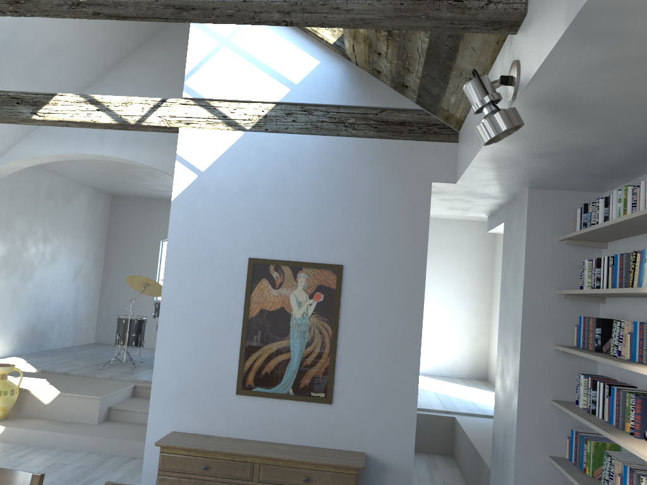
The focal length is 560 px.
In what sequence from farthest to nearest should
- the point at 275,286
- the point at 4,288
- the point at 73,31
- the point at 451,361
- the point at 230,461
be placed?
the point at 451,361, the point at 4,288, the point at 73,31, the point at 275,286, the point at 230,461

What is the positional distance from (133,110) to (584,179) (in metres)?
3.48

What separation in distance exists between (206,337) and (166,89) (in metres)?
2.93

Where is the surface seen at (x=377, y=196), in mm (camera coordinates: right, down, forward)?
(416, -353, 4318)

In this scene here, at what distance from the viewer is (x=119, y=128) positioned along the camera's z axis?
474 cm

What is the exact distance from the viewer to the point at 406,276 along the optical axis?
167 inches

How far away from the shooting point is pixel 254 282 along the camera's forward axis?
14.2ft

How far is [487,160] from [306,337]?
6.09ft

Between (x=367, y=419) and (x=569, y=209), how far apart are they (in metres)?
2.16

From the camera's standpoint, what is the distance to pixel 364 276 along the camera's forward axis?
427 centimetres

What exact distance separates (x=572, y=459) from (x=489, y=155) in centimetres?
222

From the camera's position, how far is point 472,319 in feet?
34.2

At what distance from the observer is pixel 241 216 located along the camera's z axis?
440cm

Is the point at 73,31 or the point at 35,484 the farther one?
the point at 73,31

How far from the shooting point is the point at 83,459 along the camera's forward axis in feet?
18.5

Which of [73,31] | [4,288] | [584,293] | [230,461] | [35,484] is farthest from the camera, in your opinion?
[4,288]

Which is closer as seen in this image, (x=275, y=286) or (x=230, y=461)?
(x=230, y=461)

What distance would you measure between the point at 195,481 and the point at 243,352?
95cm

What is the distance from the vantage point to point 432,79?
3748 millimetres

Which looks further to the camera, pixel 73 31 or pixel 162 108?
pixel 73 31

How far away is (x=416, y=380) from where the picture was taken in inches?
164

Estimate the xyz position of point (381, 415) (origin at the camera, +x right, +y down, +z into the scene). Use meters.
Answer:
(0.43, 1.28, 4.16)

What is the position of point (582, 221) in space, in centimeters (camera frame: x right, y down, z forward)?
(187, -15, 404)
